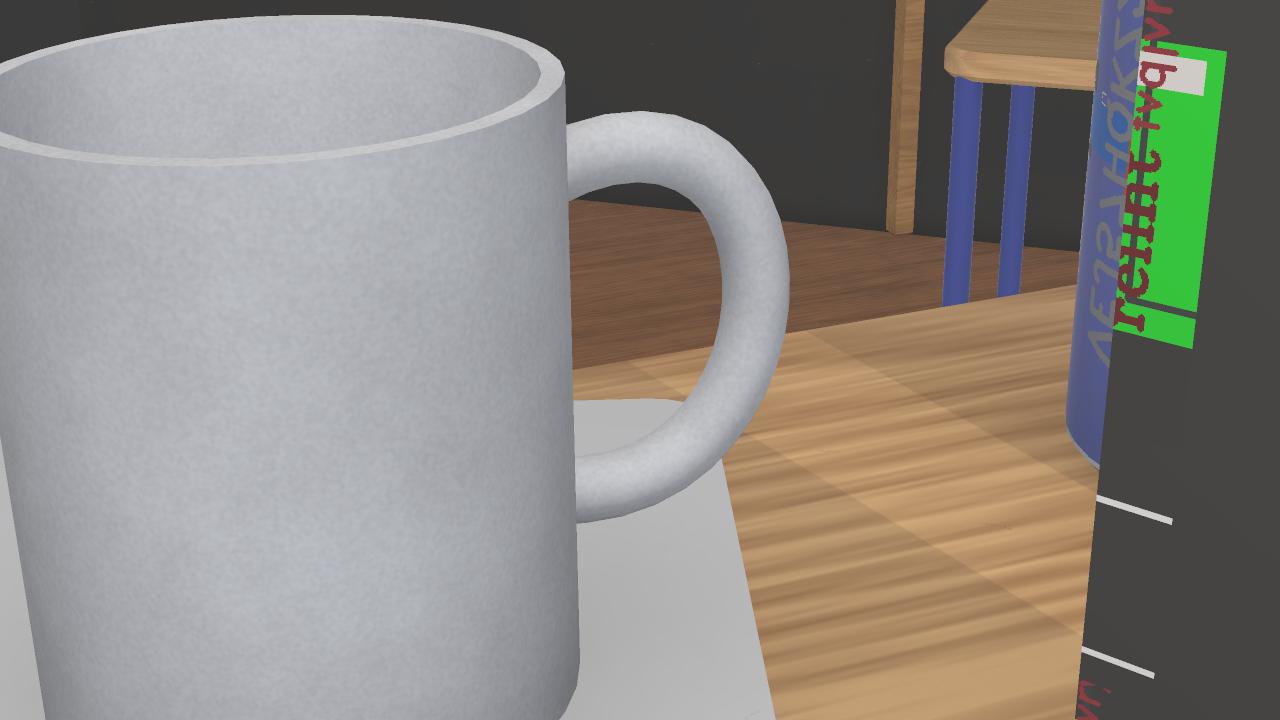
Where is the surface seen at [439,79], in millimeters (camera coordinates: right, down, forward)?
(-29, -40, 261)

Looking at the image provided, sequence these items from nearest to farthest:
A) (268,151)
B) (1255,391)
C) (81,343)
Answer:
(1255,391)
(81,343)
(268,151)

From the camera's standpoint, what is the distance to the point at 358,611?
22.1 centimetres

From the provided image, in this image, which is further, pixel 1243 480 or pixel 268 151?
pixel 268 151

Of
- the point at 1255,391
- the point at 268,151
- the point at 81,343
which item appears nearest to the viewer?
the point at 1255,391

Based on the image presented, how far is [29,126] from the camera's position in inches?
9.57

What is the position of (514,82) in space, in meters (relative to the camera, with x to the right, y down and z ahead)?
(-0.017, -0.038, 0.249)

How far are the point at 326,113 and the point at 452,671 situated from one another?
87mm

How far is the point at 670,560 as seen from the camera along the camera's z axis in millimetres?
294

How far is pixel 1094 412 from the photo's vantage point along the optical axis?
12.34 inches

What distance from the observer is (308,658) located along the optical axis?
0.726 ft

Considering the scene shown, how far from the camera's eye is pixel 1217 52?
123mm

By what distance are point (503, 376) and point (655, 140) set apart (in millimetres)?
47

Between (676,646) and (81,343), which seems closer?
(81,343)

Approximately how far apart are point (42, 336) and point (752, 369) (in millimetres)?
104

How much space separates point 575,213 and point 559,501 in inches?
102.13

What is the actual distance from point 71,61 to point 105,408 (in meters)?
0.062

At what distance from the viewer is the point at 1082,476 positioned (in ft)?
1.055

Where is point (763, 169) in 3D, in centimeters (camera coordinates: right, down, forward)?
(18.6, -28.7, 276.0)

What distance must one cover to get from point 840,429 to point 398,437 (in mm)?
142

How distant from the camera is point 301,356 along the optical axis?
20.6cm

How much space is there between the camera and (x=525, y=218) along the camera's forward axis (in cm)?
22.0
